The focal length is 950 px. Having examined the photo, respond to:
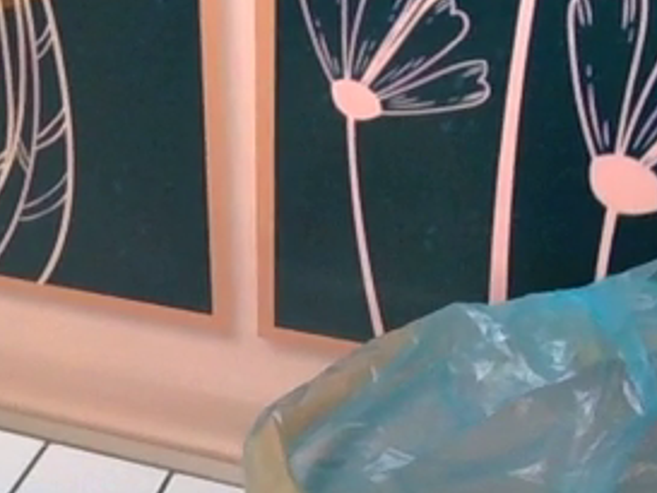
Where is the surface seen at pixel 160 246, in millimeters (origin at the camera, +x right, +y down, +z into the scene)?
(-111, 0, 620)

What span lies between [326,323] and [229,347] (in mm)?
74

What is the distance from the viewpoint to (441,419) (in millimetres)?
301

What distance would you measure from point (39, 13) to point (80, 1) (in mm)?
30

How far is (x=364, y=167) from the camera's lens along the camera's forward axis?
21.81 inches

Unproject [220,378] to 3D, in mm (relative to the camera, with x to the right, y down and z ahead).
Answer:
(-77, 94, 663)

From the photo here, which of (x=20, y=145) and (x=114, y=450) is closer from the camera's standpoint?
(x=20, y=145)

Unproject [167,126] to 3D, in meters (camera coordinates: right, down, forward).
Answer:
(-0.098, -0.072, 0.573)

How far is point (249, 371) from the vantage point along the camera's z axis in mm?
654

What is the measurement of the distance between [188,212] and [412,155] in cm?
14.9

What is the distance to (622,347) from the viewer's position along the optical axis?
32.8 cm

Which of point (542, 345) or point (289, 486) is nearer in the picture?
point (289, 486)

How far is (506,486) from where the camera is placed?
1.056 ft

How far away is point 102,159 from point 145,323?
4.94 inches

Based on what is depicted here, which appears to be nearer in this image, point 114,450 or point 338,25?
point 338,25

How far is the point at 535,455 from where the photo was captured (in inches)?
12.77

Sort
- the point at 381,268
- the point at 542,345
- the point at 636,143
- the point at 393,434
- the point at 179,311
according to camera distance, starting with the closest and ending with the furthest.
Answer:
1. the point at 393,434
2. the point at 542,345
3. the point at 636,143
4. the point at 381,268
5. the point at 179,311

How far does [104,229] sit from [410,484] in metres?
0.39

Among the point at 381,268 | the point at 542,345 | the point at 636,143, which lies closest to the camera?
the point at 542,345

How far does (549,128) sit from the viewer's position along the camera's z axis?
1.695 ft

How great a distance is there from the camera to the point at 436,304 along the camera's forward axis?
58.9 cm

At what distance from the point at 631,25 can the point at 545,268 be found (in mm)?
142

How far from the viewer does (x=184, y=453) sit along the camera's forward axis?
681 millimetres
